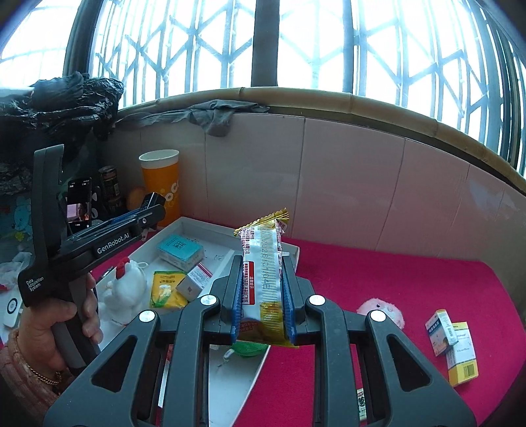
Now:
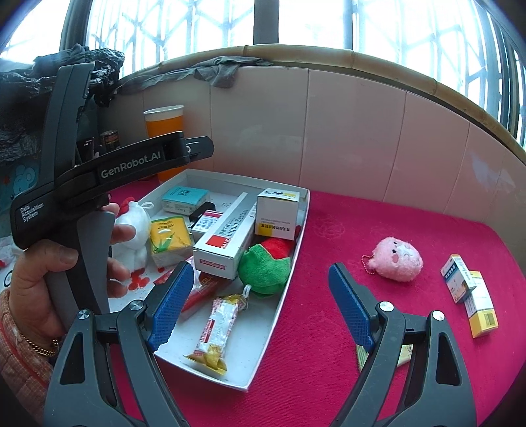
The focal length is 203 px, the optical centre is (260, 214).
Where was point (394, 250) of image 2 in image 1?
hidden
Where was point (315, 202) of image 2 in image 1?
[305, 255]
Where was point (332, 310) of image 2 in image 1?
[309, 369]
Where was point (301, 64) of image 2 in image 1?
[298, 110]
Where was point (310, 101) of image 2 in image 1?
[305, 153]
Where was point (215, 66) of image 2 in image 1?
[210, 111]
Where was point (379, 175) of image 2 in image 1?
[373, 225]
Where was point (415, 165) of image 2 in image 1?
[410, 213]
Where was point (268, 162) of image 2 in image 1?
[261, 212]
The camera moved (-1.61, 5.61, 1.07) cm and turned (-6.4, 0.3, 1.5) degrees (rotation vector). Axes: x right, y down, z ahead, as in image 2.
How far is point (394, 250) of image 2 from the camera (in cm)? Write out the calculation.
Same point in image 1: hidden, so can't triangulate
Depth by eye ≈ 21.2 cm
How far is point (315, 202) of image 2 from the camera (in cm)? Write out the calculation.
Same point in image 1: (305, 255)
Lens distortion: small
With the camera's turn undone = (305, 255) rotated by (6.4, -0.3, -1.5) degrees = (304, 231)
Disparity in y = 231 - 202 = 29 px
Pixels from centre = 231 - 214 = 17 px
Depth = (focal length · move down - pixels from centre · move ahead) / disparity = (203 · 5.61 - 17 · 1.07) / 29 = (1138.83 - 18.19) / 29 = 1120.64 / 29 = 38.6 cm
